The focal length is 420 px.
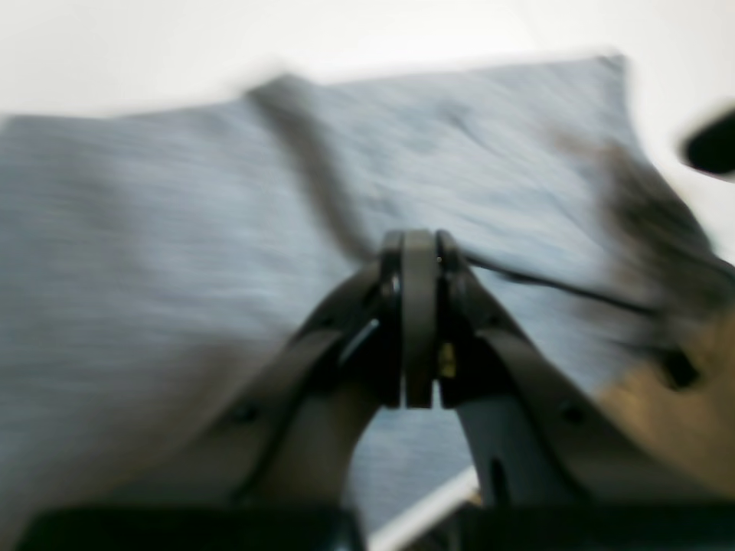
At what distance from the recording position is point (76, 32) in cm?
20.6

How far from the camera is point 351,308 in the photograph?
0.092 m

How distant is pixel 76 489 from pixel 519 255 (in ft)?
0.756

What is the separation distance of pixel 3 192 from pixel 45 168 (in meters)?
0.018

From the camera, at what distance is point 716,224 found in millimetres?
314

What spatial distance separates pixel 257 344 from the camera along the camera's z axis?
7.72 inches

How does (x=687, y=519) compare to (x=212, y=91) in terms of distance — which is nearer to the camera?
(x=687, y=519)

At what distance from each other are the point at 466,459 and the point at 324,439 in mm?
164

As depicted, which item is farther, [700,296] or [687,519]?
[700,296]

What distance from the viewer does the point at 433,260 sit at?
10.4cm

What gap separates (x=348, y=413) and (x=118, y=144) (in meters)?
0.182

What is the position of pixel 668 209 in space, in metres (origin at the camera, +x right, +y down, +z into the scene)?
(0.219, -0.048, 0.278)

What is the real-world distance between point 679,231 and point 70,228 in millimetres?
361

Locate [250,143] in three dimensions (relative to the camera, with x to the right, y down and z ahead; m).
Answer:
(-0.057, -0.065, 0.214)

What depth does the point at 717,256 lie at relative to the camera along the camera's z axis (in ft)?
0.887

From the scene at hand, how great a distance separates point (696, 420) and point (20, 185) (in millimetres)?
1586

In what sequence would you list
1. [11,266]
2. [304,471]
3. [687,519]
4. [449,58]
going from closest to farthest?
1. [687,519]
2. [304,471]
3. [11,266]
4. [449,58]

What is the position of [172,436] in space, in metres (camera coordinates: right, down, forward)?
(-0.079, 0.066, 0.180)

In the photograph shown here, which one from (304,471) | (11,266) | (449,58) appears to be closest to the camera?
(304,471)

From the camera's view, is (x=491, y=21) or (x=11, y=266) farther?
(x=491, y=21)

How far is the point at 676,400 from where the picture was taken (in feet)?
3.806

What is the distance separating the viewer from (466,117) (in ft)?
0.819

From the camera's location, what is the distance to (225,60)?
224 mm
